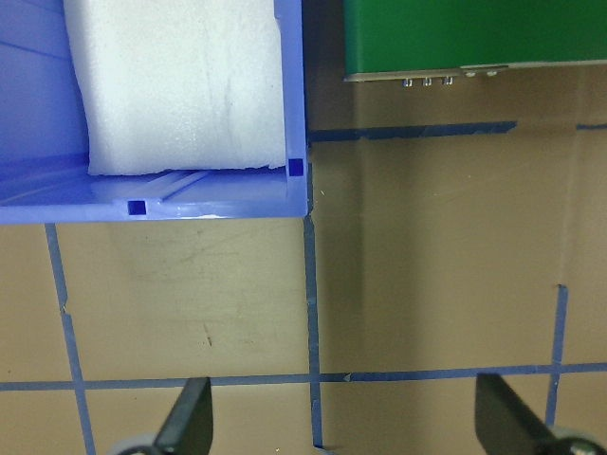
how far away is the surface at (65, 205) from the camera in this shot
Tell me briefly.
I'd say 26.4 centimetres.
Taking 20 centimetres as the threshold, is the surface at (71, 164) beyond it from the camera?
Yes.
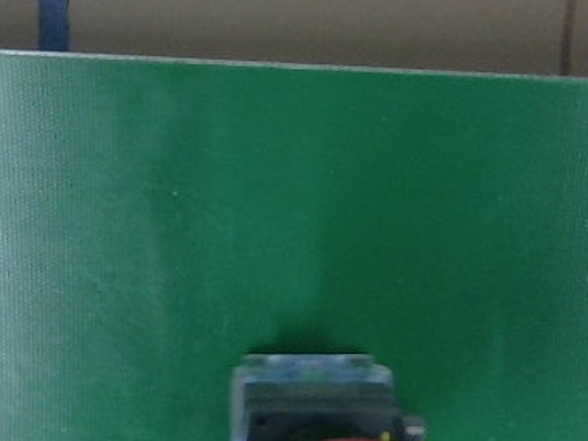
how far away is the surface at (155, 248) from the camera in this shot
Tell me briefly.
I'd say 18.5 centimetres.
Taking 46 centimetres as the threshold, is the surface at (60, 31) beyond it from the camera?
No.
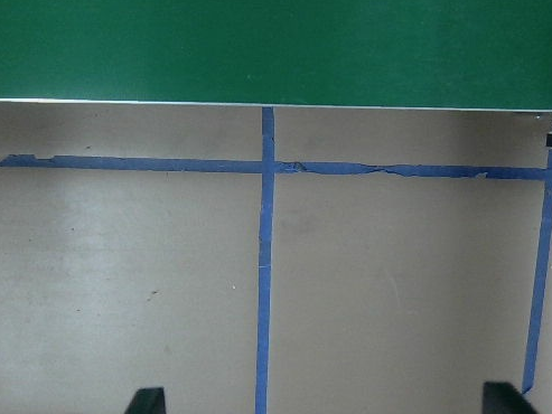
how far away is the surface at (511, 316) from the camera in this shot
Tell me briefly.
I'd say 45.4 centimetres.
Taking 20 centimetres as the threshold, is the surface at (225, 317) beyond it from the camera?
Yes.
